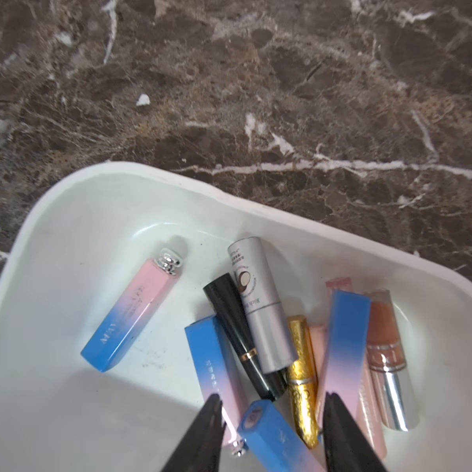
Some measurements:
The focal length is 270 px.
If a robot used the gold glitter lipstick's position as its estimate of where the pink-to-blue square lipstick tube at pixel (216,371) is, which way would that estimate be off in the image, right or left?
right
To make the gold glitter lipstick's bounding box enclose the pink-to-blue square lipstick tube as well, do you extend it on the right or left side?
left
